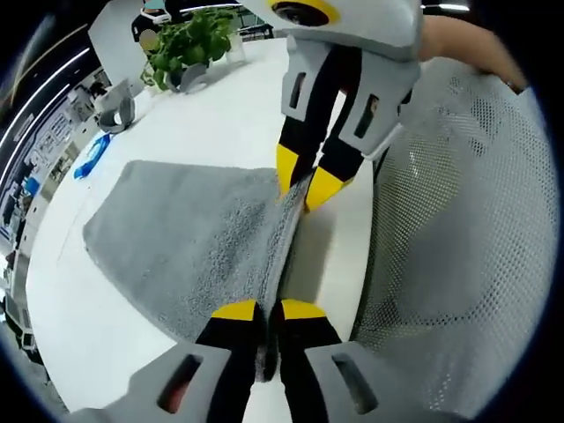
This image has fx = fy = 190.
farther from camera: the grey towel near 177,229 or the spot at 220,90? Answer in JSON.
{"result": "spot at 220,90"}
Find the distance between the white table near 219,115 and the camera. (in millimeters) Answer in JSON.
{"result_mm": 320}
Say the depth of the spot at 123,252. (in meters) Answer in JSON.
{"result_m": 0.172}
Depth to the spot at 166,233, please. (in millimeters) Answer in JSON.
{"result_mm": 171}
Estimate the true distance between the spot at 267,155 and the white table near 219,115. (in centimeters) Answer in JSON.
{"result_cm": 17.2}
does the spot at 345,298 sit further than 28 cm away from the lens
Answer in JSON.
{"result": false}
